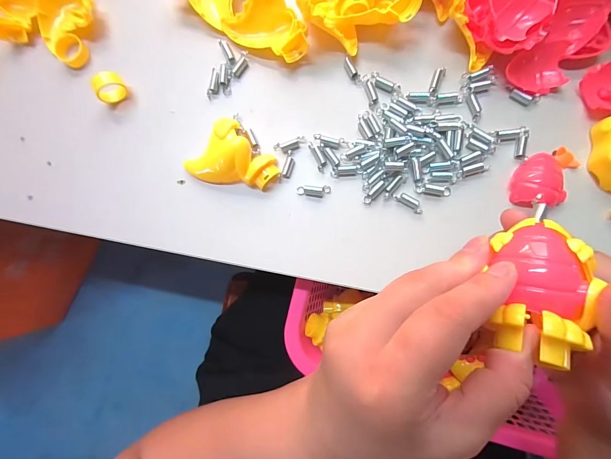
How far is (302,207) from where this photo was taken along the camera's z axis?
0.848ft

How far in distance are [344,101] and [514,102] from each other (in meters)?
0.139

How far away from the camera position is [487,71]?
0.810 feet

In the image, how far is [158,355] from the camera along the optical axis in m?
1.028

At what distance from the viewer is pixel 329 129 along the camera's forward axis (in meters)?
0.259

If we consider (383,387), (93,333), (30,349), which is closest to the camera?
(383,387)

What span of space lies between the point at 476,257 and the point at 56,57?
0.376 meters

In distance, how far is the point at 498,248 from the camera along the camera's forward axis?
0.504 ft

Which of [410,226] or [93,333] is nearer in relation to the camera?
[410,226]

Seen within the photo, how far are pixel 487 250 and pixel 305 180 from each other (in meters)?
0.149

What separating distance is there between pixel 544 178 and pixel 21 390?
1760mm

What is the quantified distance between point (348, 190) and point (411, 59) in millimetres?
125

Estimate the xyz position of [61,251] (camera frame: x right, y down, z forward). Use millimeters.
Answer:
(-699, 64, 868)

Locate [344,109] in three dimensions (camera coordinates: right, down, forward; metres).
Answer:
(0.033, -0.103, 0.261)

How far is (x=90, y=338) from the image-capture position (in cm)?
102.8

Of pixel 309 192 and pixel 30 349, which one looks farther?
pixel 30 349

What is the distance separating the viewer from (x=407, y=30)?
0.859ft

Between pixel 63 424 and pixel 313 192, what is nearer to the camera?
pixel 313 192

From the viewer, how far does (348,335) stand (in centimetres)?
13.7

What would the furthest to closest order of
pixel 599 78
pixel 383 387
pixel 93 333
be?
pixel 93 333 → pixel 599 78 → pixel 383 387

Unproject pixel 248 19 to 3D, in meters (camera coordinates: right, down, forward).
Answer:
(-0.049, -0.178, 0.258)

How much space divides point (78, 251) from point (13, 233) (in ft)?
0.956

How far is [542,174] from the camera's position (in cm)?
23.8
